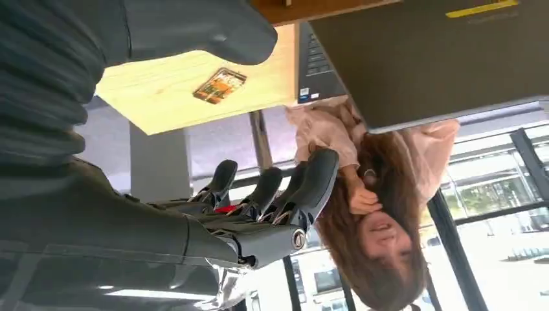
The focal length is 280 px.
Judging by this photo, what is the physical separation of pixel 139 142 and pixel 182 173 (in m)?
0.219

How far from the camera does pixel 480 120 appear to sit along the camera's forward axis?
3.151 metres

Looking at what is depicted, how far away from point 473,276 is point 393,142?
3434mm

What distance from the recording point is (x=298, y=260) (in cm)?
340.4

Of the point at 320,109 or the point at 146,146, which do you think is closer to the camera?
the point at 320,109

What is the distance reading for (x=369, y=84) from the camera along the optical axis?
243mm

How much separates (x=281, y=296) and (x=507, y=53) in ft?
11.363

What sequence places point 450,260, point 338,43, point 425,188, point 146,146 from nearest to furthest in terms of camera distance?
point 338,43 < point 425,188 < point 146,146 < point 450,260

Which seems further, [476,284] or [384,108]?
[476,284]

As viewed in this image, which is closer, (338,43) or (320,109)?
(338,43)

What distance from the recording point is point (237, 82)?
19.99 inches

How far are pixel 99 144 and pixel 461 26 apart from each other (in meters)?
2.500

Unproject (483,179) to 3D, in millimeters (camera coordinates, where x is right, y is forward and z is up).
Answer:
(2649, 3530, -271)

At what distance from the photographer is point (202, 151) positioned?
2.720 m

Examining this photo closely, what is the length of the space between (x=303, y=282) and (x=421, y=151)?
2.979 m

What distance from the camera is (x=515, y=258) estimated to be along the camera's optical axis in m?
3.238

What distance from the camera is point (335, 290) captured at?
3.245 m

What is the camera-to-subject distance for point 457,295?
3.168 meters

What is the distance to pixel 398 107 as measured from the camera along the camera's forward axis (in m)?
0.220

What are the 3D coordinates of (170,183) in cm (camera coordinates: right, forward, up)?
(-38.0, 101.1, -9.3)

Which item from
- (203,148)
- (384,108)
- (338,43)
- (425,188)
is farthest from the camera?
(203,148)

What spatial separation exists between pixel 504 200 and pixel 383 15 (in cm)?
412.4

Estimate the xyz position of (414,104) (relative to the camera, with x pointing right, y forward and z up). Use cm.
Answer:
(11.0, 21.9, 4.2)
